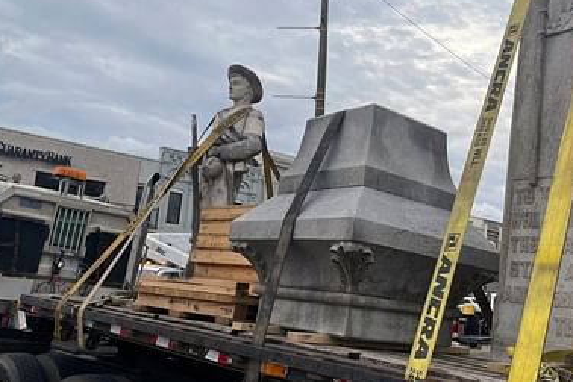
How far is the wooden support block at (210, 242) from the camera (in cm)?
695.3
